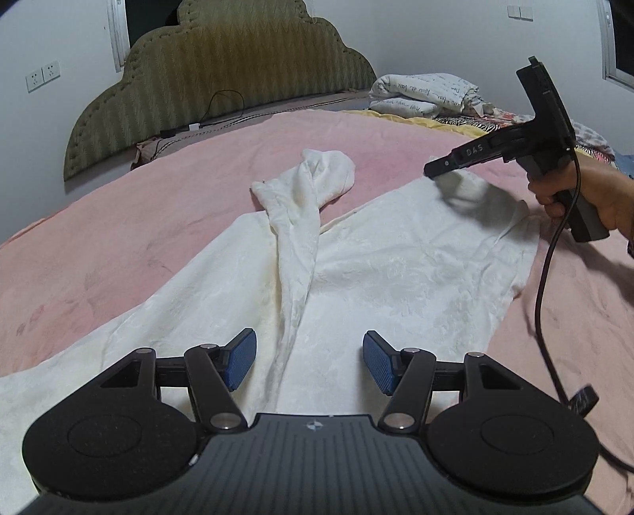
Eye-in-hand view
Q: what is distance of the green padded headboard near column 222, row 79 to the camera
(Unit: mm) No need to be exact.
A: Looks like 1160 mm.
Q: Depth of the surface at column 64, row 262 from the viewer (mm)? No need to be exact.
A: The camera is 255 mm from the surface at column 64, row 262.
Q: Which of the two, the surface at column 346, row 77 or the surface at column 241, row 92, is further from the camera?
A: The surface at column 346, row 77 lies farther out.
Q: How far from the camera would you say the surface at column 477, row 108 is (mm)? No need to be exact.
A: The depth is 810 mm.
